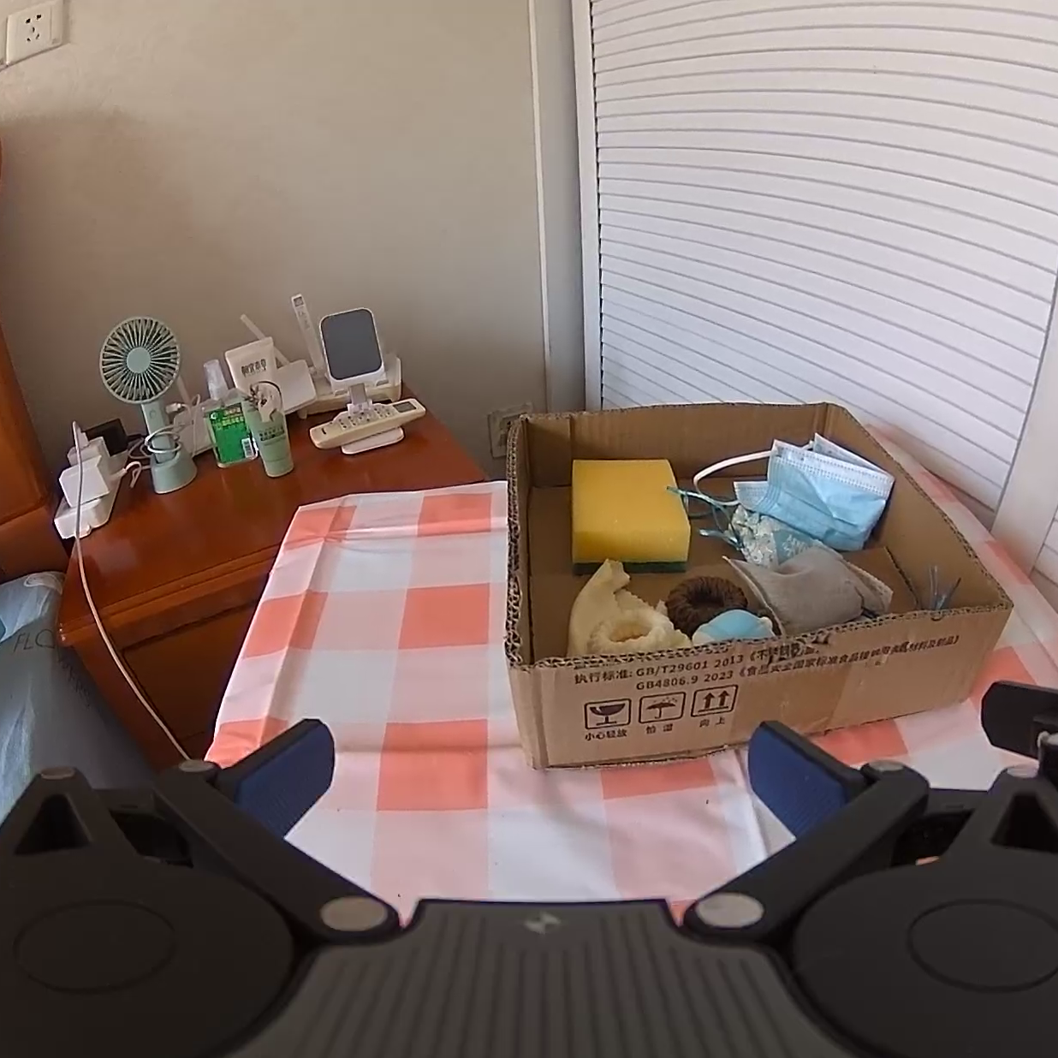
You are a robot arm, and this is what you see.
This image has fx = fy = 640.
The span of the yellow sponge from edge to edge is 0.069m.
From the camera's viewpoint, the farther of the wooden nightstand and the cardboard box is the wooden nightstand.
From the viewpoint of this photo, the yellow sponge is 0.380m away.
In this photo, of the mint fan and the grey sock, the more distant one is the mint fan.
